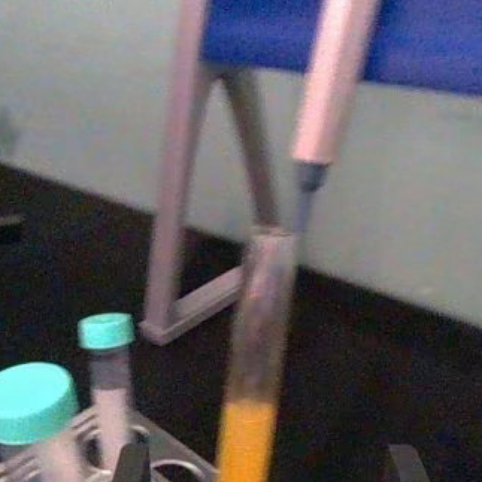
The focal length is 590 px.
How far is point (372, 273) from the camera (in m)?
0.522
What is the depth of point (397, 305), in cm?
49.9
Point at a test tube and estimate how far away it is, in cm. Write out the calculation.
Position in the image: (260, 329)
Edge pixels: (224, 405), (275, 411)
Span in the image = √((275 − 224)² + (411 − 405)²) = 51 px
Physical span ≈ 1.9 cm
Distance = focal length × physical span / span in the image = 590 × 1.9 / 51 = 22.0 cm
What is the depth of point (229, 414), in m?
0.218
